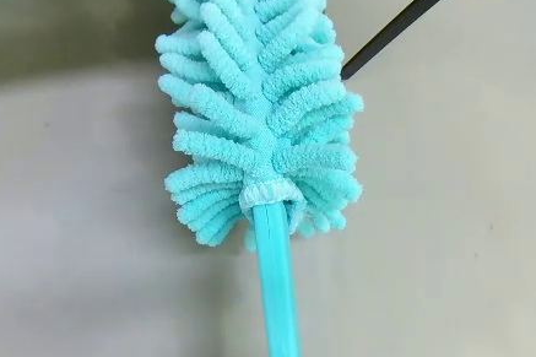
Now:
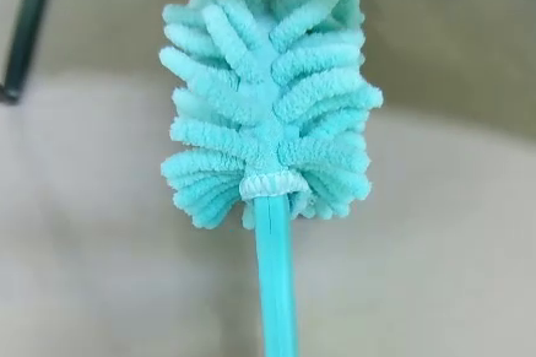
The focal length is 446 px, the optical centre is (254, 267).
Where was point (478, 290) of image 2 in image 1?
[73, 226]
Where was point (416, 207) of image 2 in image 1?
out of view
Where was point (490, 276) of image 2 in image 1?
[86, 207]
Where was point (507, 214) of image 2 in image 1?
[103, 132]
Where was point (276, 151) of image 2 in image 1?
moved
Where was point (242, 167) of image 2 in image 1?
moved
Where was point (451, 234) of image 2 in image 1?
[25, 174]
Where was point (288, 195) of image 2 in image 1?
moved
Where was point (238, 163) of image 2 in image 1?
moved
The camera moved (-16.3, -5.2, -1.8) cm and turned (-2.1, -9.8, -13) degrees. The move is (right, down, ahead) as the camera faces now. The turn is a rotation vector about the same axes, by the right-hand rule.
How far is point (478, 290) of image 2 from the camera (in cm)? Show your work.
Match in image 1: (73, 226)
Lens distortion: too large to triangulate
Estimated depth ~ 21.9 cm
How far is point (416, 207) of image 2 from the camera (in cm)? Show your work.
Match in image 1: out of view, so can't triangulate
Estimated depth ~ 21.2 cm
